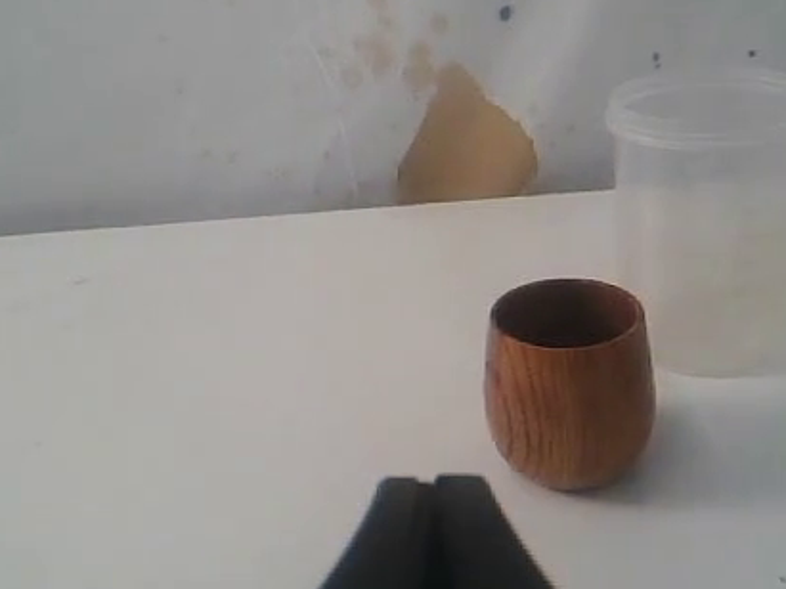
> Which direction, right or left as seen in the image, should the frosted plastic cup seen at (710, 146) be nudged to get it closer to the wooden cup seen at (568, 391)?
left
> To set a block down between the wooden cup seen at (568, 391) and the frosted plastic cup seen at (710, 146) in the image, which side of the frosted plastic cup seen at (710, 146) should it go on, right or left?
left
